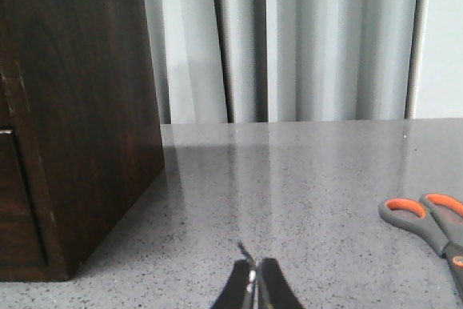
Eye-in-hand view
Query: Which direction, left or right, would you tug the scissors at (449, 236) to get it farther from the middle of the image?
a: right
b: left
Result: a
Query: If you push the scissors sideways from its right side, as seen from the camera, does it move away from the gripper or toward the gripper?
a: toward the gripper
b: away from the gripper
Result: a
